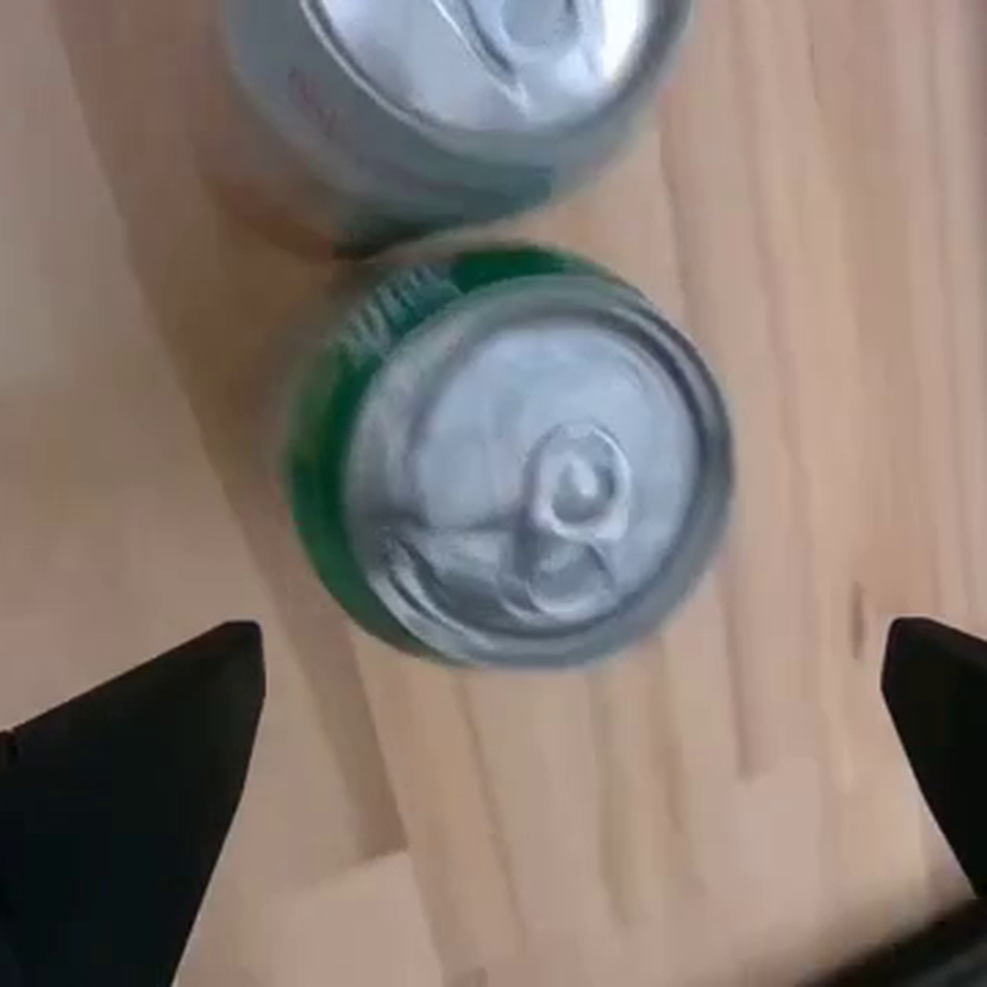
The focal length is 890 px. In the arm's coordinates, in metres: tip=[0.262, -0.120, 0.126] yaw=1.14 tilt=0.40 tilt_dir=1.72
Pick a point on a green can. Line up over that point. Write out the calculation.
Green can: at (514, 494)
Going straight down, the gripper lands at: (565, 636)
Gap right in the picture ≈ -0.007 m
Gap up in the picture ≈ 0.019 m
Picture right, in the arm's axes = (cos(yaw), sin(yaw)) = (cos(1.14), sin(1.14)) = (0.418, 0.909)
Picture up, in the arm's axes = (-sin(yaw), cos(yaw)) = (-0.909, 0.418)
Move = gap right × picture right + gap up × picture up = -0.007 × (0.418, 0.909) + 0.019 × (-0.909, 0.418) = (-0.020, 0.002) m
Goal = tip + move = (0.262, -0.120) + (-0.020, 0.002) = (0.242, -0.118) m
Length of the move = √((-0.020)² + 0.002²) = 0.02010 m
Lined up before moving (within 0.02 m)? 0.02010 ≥ 0.02, so no
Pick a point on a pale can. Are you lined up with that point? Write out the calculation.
Pale can: at (429, 86)
Going straight down, the gripper lands at: (565, 636)
Gap right in the picture ≈ -0.017 m
Gap up in the picture ≈ 0.067 m
Picture right, in the arm's axes = (cos(yaw), sin(yaw)) = (cos(1.14), sin(1.14)) = (0.418, 0.909)
Picture up, in the arm's axes = (-sin(yaw), cos(yaw)) = (-0.909, 0.418)
Move = gap right × picture right + gap up × picture up = -0.017 × (0.418, 0.909) + 0.067 × (-0.909, 0.418) = (-0.068, 0.013) m
Goal = tip + move = (0.262, -0.120) + (-0.068, 0.013) = (0.194, -0.107) m
Length of the move = √((-0.068)² + 0.013²) = 0.069 m
Lined up (within 0.02 m)? 0.069 ≥ 0.02, so no
